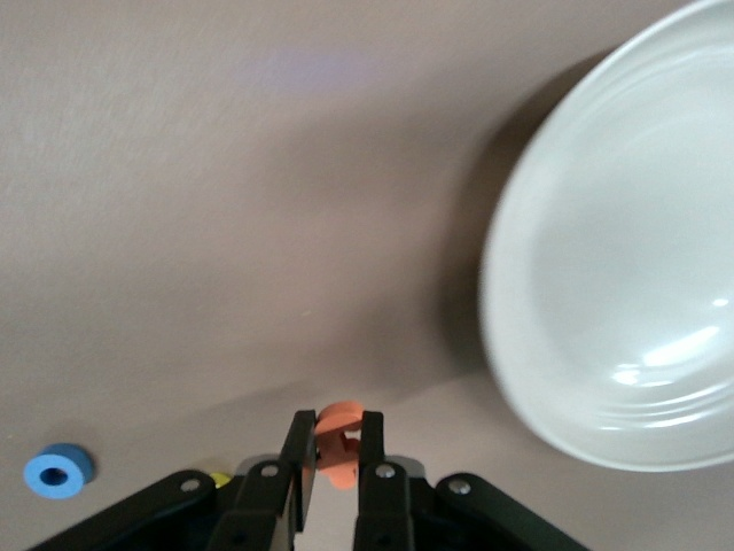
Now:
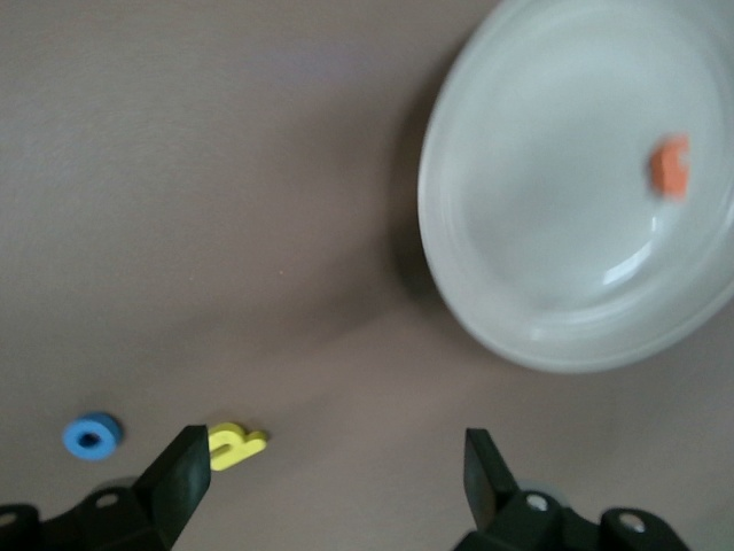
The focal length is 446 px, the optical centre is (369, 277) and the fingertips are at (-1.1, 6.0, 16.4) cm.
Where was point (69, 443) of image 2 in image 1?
[29, 477]
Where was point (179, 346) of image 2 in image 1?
[176, 381]
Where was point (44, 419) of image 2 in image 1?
[4, 444]
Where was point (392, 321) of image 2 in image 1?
[427, 384]
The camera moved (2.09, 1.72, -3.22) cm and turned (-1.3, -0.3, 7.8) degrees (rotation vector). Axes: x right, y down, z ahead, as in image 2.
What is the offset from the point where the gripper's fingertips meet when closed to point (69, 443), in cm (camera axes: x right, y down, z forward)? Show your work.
Same point in image 1: (29, 477)
Lens distortion: small
Corrected for the turn = (29, 477) rotated by (1.3, 0.3, -7.8) degrees = (65, 508)
Parallax in y = 508 - 443 = 65 px
Pixels from centre = 508 - 277 = 231 px
Depth = (focal length · move down - pixels from centre · move ahead) / parallax = (446 · 1.72 - 231 · (-3.22)) / 65 = (767.12 - (-743.82)) / 65 = 1510.94 / 65 = 23.2 cm
Right of the camera ≈ -15.9 cm
Down from the camera ≈ 8.8 cm
From the fingertips = (right, down, depth) - fingertips = (-15.9, 8.8, 23.2) - (-1.1, 6.0, 16.4) = (-14.8, 2.8, 6.8) cm
If I closed now, would that point be between the fingertips? no
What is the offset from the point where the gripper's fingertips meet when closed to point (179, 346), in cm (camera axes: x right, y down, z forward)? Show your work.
Same point in image 1: (176, 381)
Lens distortion: small
Corrected for the turn = (176, 381) rotated by (1.3, 0.3, -7.8) degrees = (195, 395)
Parallax in y = 395 - 346 = 49 px
Pixels from centre = 395 - 277 = 118 px
Depth = (focal length · move down - pixels from centre · move ahead) / parallax = (446 · 1.72 - 118 · (-3.22)) / 49 = (767.12 - (-379.96)) / 49 = 1147.08 / 49 = 23.4 cm
Right of the camera = (x - centre x) · depth / focal length = (179 - 369) · 23.4 / 446 = -10.0 cm
Down from the camera = (y - centre y) · depth / focal length = (346 - 277) · 23.4 / 446 = 3.6 cm
From the fingertips = (right, down, depth) - fingertips = (-10.0, 3.6, 23.4) - (-1.1, 6.0, 16.4) = (-8.9, -2.4, 7.0) cm
If I closed now, would that point be between the fingertips? no
